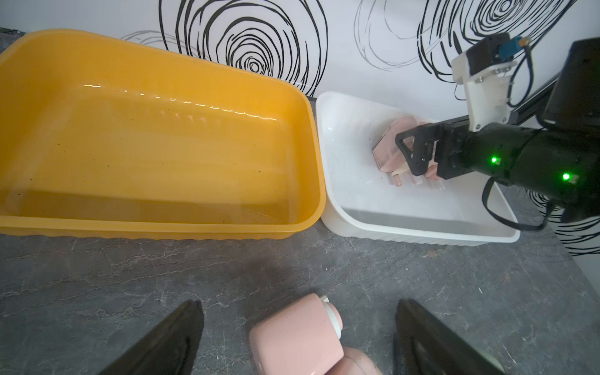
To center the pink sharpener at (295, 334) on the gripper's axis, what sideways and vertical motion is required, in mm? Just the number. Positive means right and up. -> -2, -89
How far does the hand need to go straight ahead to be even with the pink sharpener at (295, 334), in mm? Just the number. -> 41
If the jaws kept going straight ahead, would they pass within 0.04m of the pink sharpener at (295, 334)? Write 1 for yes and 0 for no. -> 0
